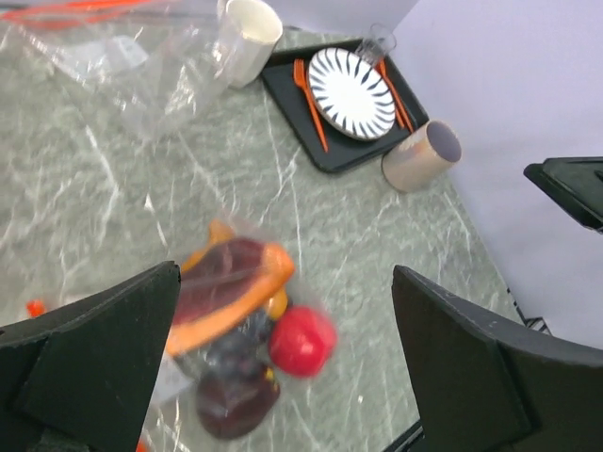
Along the gripper's pointing direction, the red fruit at (302, 343) lies ahead of the fingertips by 75 millimeters.
The left-right offset of the red fruit at (302, 343) with respect to the end effector is 8 millimeters to the right.
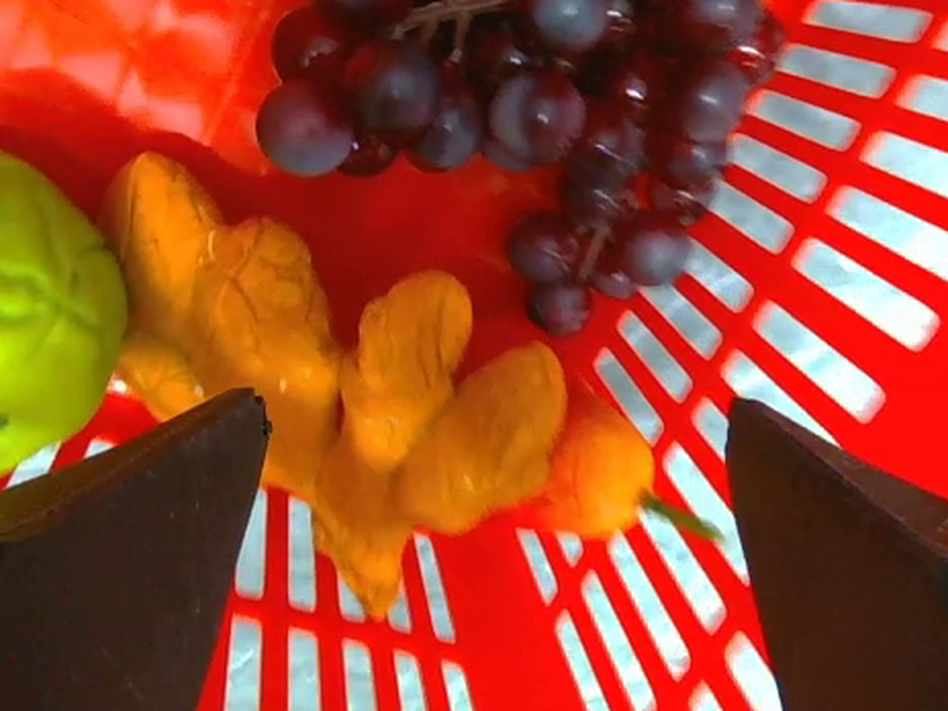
Along the gripper's pointing direction, the fruit at (1, 287) lies ahead of the fingertips by 20 millimeters.
The left-right offset of the fruit at (1, 287) with respect to the end effector is 97 millimeters to the left.
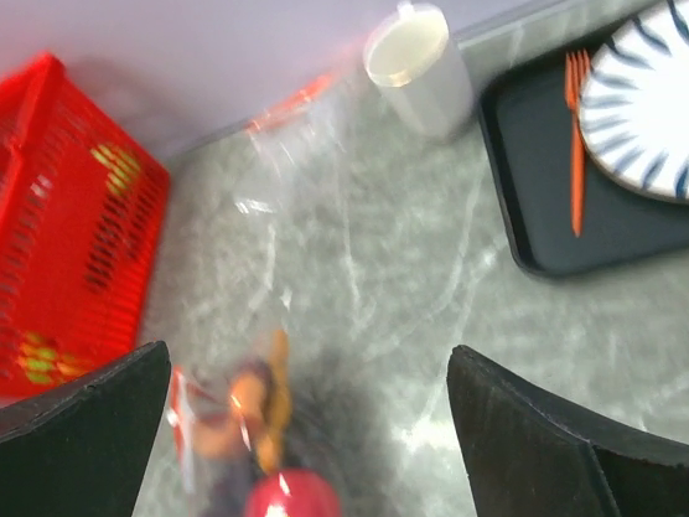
Along the gripper's pointing direction, the red round fruit lies ahead of the fingertips by 27 millimeters.
The left-right offset of the red round fruit with respect to the end effector is 16 millimeters to the left.
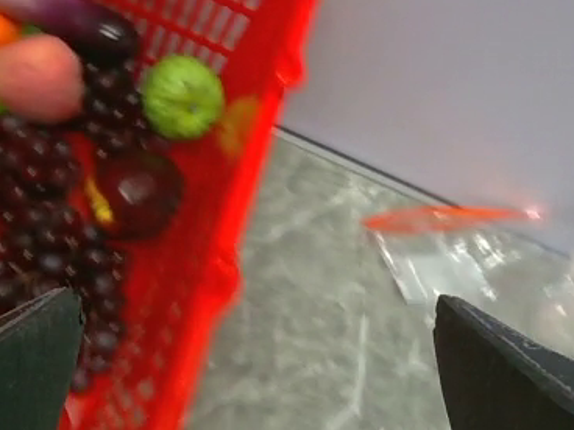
Along the gripper's pointing direction, the fruit at (184, 94) lies ahead of the fingertips by 350 millimeters.
The left-right offset of the fruit at (184, 94) with respect to the end effector is 83 millimeters to the left.
